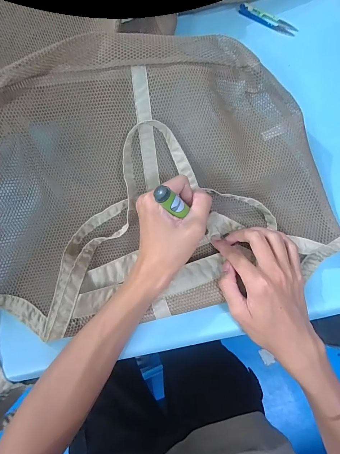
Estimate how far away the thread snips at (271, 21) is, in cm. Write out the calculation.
Opposite edges: (238, 6), (295, 32)
True size ≈ 11.8 cm
Size in the image = √((295 − 238)² + (32 − 6)²) = 63 px
Focal length ≈ 260 px
Distance from the camera = focal length × true size ÷ size in the image = 260 × 11.8 ÷ 63 = 48.7 cm
